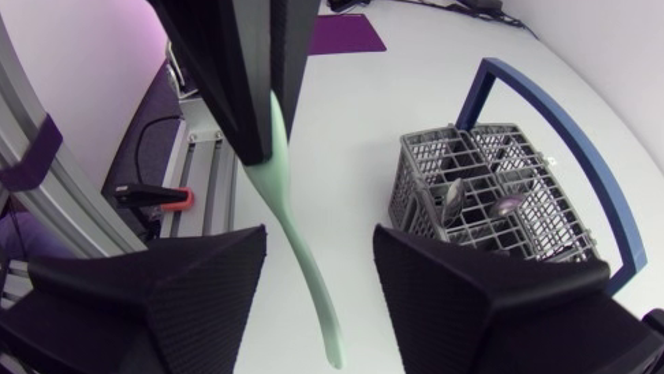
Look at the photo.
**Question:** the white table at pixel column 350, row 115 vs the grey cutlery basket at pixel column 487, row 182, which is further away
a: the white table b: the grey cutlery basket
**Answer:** a: the white table

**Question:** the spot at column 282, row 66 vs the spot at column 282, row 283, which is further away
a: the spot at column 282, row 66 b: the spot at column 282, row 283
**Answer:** b: the spot at column 282, row 283

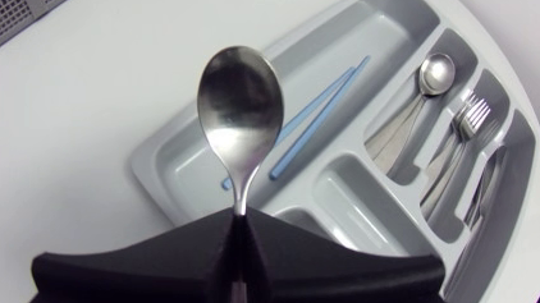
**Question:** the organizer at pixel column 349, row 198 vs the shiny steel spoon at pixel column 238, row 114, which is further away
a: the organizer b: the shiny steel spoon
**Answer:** a: the organizer

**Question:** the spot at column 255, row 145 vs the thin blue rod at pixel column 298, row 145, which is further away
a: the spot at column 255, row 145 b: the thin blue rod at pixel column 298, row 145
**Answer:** b: the thin blue rod at pixel column 298, row 145

